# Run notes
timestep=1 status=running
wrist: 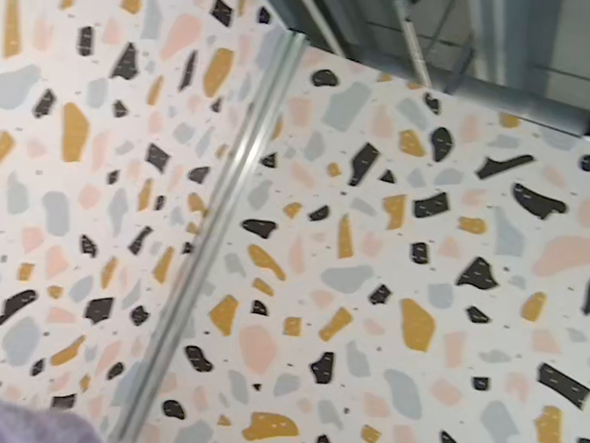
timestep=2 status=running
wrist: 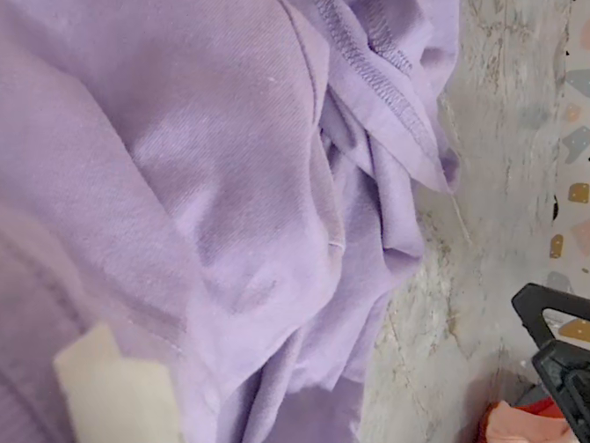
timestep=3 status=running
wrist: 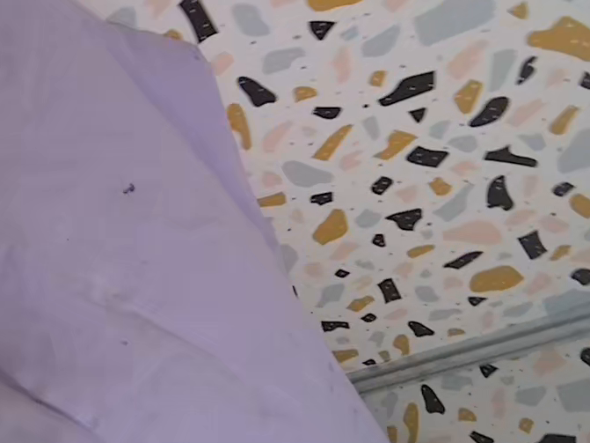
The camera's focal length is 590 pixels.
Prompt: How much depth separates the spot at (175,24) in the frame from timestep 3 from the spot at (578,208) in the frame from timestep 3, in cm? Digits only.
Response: 25.2

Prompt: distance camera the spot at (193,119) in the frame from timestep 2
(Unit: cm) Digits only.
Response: 15.7

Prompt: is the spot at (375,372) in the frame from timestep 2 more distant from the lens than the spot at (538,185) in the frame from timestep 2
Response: no

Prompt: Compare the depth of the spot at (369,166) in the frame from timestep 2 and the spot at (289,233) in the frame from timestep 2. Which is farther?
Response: spot at (369,166) in the frame from timestep 2

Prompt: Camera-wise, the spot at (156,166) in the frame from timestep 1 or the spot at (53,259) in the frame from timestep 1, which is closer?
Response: spot at (53,259) in the frame from timestep 1

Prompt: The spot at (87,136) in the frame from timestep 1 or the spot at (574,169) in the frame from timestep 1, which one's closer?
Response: spot at (87,136) in the frame from timestep 1

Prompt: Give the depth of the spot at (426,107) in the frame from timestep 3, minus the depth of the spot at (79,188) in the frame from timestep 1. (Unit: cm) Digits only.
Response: 12.1

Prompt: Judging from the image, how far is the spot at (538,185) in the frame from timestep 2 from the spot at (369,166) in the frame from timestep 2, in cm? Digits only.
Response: 42.2

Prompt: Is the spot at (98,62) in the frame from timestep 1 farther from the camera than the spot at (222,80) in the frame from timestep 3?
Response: no

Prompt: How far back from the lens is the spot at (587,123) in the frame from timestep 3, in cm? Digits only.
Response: 75.2

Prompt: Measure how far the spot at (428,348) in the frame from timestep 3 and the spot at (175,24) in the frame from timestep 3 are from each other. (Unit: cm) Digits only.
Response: 65.9

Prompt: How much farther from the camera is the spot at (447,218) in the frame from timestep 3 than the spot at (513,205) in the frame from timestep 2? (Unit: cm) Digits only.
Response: 22.4

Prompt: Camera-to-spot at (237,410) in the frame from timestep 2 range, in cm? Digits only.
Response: 26.9

